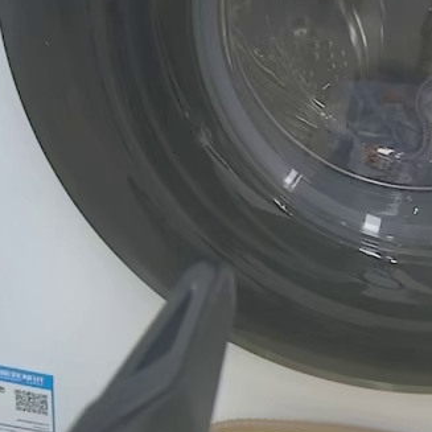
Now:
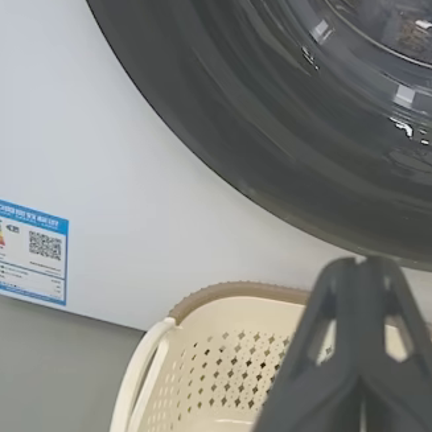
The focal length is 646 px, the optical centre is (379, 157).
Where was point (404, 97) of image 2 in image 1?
[371, 225]
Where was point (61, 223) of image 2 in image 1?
[46, 379]
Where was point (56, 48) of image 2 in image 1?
[31, 210]
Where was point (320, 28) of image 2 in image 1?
[284, 166]
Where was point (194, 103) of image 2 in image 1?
[168, 253]
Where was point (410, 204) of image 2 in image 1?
[387, 328]
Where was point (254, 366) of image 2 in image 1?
out of view
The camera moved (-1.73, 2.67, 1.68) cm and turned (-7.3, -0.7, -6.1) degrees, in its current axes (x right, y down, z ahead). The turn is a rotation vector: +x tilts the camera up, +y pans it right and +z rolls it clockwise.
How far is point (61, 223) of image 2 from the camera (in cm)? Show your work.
In image 1: (46, 379)
Lens distortion: small
With the camera's turn undone = (46, 379) rotated by (7.3, 0.7, 6.1) degrees = (49, 255)
Parallax in y = 255 - 223 = 32 px
Pixels from centre = 255 - 157 = 98 px
Depth = (focal length * move down - pixels from centre * move ahead) / parallax = (646 * 2.67 - 98 * 1.68) / 32 = (1724.82 - 164.64) / 32 = 1560.18 / 32 = 48.8 cm
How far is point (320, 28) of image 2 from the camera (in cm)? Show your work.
In image 1: (284, 166)
Lens distortion: small
With the camera's turn undone = (284, 166) rotated by (7.3, 0.7, 6.1) degrees = (295, 74)
Parallax in y = 74 - 28 = 46 px
Pixels from centre = 74 - 157 = -83 px
Depth = (focal length * move down - pixels from centre * move ahead) / parallax = (646 * 2.67 - (-83) * 1.68) / 46 = (1724.82 - (-139.44)) / 46 = 1864.26 / 46 = 40.5 cm
